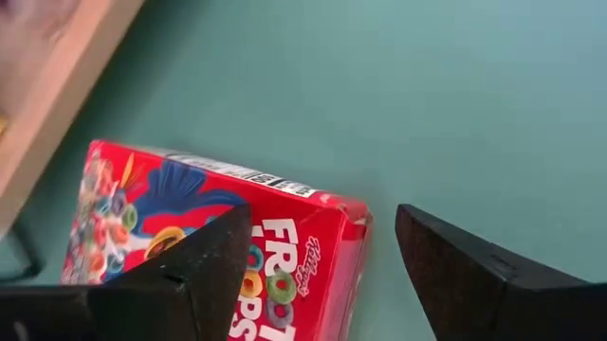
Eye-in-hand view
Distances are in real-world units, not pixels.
What distance separates the point at (133, 225) from the point at (193, 36)?
=> roughly 0.108 m
Nearer to camera: the point at (481, 160), or the point at (467, 325)?
=> The point at (467, 325) is closer.
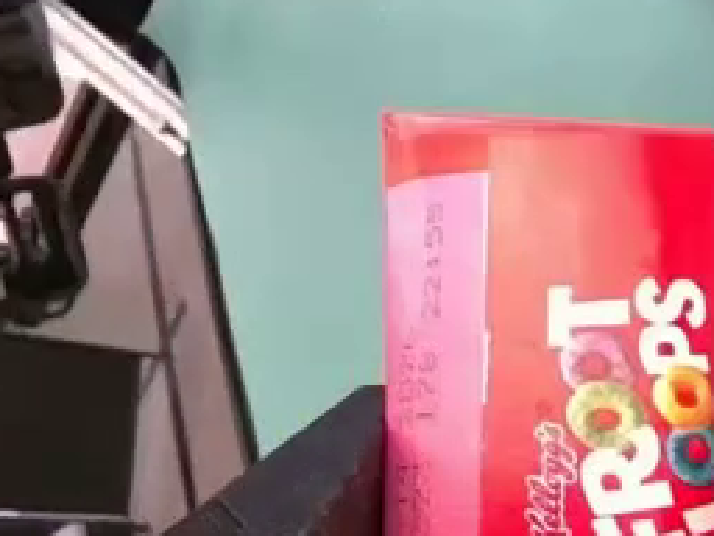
What distance separates the point at (500, 62) from the point at (620, 157)?
=> roughly 0.208 m
Nearer to camera: the point at (216, 506), or the point at (324, 57)?
=> The point at (216, 506) is closer.
